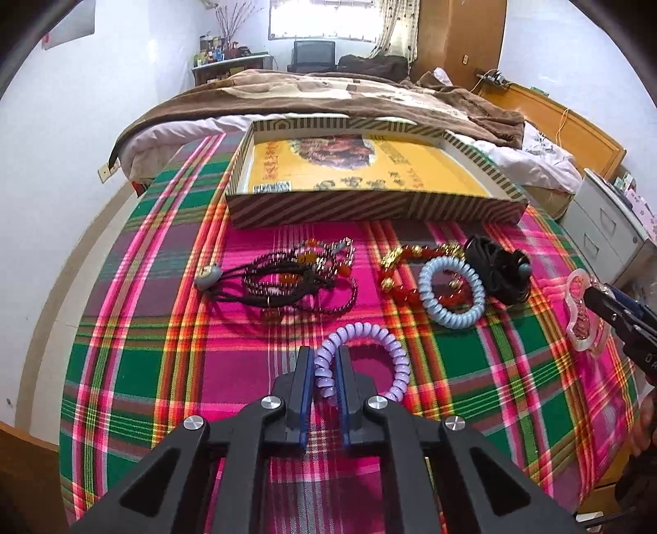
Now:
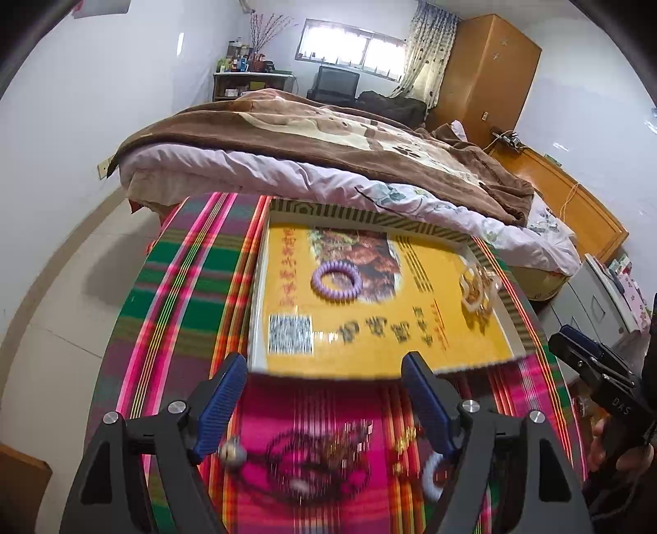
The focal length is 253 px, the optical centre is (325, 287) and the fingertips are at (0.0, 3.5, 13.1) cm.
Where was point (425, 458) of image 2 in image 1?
[418, 273]
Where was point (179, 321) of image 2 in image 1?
[177, 207]
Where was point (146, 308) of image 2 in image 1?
[150, 208]
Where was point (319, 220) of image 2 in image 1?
[297, 132]
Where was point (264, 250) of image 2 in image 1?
[249, 152]
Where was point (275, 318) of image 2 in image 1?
[259, 186]
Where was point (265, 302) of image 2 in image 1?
[250, 179]
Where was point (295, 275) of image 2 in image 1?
[276, 162]
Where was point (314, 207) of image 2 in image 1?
[291, 121]
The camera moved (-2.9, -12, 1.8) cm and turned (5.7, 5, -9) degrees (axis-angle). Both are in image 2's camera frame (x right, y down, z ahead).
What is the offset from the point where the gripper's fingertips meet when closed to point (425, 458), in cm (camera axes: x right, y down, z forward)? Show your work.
Match in image 1: (418, 273)
Lens distortion: too large to triangulate
Estimated depth ≈ 16.4 cm
Right of the camera ≈ 8.3 cm
Down from the camera ≈ 14.3 cm
Offset = (right, down, depth) − fingertips = (8.3, 14.3, 16.4) − (0.0, 3.5, 13.1) = (8.3, 10.8, 3.3) cm
Between the fingers? no
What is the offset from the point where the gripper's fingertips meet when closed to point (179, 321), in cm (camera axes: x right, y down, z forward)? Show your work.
Match in image 1: (177, 207)
Lens distortion: too large to triangulate
Estimated depth ≈ 20.2 cm
Right of the camera ≈ -13.4 cm
Down from the camera ≈ 3.1 cm
Offset = (right, down, depth) − fingertips = (-13.4, 3.1, 20.2) − (0.0, 3.5, 13.1) = (-13.4, -0.4, 7.1) cm
Between the fingers? no
